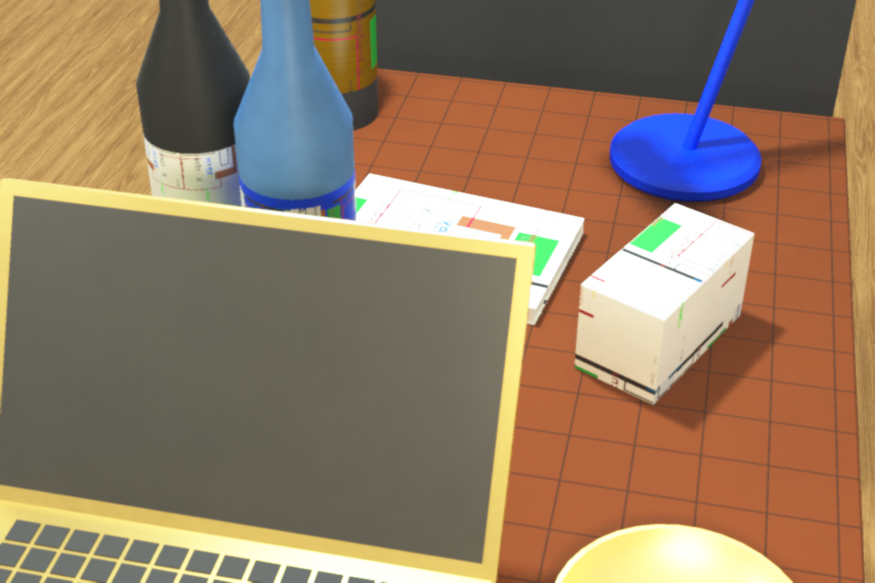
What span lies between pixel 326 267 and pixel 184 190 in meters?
0.186

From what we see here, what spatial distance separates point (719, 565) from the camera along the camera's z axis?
77.6cm

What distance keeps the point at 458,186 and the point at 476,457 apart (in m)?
0.418

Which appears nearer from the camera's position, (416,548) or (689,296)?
(416,548)

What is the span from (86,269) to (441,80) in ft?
1.889

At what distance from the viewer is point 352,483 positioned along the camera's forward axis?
78.0 centimetres

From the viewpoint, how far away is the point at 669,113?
1.242 m

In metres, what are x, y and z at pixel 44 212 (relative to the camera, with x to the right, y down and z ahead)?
(-0.235, -0.047, 0.795)

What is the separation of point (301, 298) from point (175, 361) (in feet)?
0.287

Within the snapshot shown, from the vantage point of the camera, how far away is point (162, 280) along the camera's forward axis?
78.6 cm

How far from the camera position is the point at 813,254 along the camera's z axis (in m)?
1.059

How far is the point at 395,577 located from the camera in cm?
77.5

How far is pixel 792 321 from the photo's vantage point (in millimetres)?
990

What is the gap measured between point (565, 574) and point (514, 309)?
153 millimetres

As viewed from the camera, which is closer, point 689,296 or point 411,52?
point 689,296

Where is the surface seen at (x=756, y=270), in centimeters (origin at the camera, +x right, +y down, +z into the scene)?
(24.9, -1.7, 104.2)

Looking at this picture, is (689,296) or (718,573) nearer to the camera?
(718,573)

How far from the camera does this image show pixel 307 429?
0.781 meters

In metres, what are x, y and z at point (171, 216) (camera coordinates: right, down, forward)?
(-0.156, -0.044, 0.781)

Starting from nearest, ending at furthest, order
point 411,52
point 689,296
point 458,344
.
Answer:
point 458,344 < point 689,296 < point 411,52

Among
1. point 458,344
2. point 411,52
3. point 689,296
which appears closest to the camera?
point 458,344

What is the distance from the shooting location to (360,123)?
1215mm

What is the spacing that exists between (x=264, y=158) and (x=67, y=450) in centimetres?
21.6
